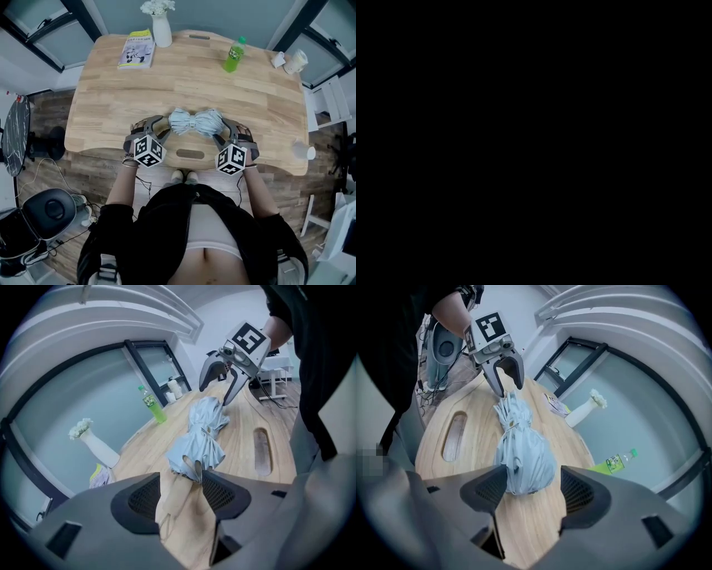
Q1. What's the range from the camera to the beige handle at pixel 177,494? Use a full sentence.
A1. The camera sees the beige handle at pixel 177,494 at a depth of 0.15 m.

Q2. In this picture, how far from the camera is point 255,409? Use a full sentence.
A2. The camera's distance to point 255,409 comes out to 0.21 m.

Q3. Point 120,479 is how far from point 187,408? Use a full sentence.
A3. Between point 187,408 and point 120,479, the distance is 0.50 m.

Q4. Who is nearer to the camera, point 168,353 or point 243,394? Use a full sentence.
A4. Comparing point 168,353 with point 243,394, the nearer to the camera is point 243,394.

